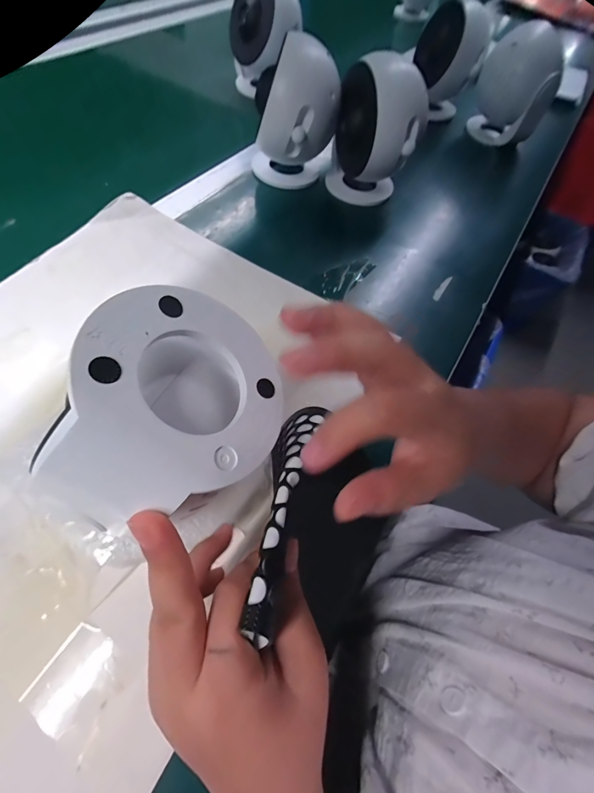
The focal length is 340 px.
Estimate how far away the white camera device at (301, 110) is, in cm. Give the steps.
Edges: (303, 31), (285, 189)
Actual size ≈ 18.9 cm
Apparent size = √((303 − 285)² + (189 − 31)²) = 159 px
Distance = focal length × actual size / apparent size = 340 × 18.9 / 159 = 40.4 cm
